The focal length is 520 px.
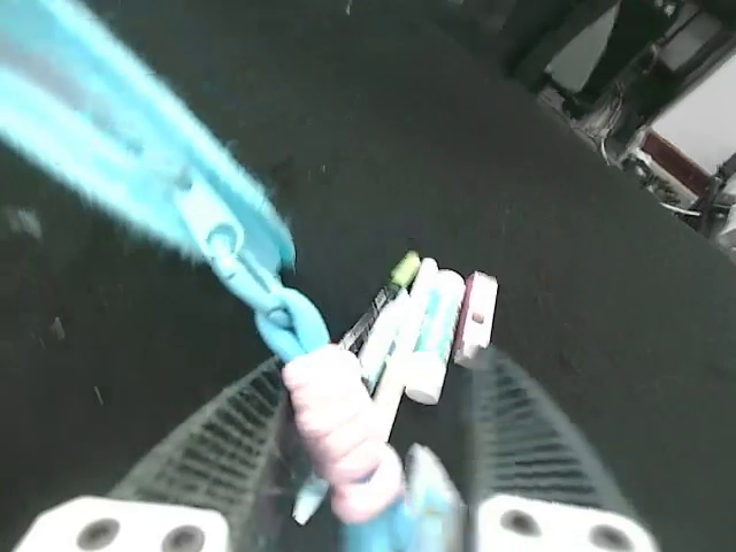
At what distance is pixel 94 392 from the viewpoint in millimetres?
259

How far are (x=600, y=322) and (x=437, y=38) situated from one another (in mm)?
252

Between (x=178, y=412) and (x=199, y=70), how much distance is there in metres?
0.219

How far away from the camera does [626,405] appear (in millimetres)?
337

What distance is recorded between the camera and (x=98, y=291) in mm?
278

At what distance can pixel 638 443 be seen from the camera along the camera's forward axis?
328 millimetres

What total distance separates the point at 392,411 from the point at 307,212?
0.132 meters

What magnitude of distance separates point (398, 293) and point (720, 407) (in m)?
0.238

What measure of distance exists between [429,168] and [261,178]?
119 millimetres

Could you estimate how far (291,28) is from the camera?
0.383 metres

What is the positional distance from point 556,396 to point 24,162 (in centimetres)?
34.1

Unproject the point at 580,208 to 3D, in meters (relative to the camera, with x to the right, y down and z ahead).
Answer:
(0.163, -0.044, 0.391)

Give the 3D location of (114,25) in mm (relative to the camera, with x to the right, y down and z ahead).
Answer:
(-161, -158, 342)

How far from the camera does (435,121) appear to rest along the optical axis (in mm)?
386

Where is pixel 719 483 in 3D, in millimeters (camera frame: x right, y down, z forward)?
(226, 137, 329)

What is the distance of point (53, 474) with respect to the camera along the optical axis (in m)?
0.240

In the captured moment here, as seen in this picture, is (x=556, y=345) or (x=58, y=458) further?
(x=556, y=345)

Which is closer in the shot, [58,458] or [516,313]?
[58,458]

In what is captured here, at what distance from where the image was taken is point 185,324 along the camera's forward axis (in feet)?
0.933

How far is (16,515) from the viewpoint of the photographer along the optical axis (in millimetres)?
229
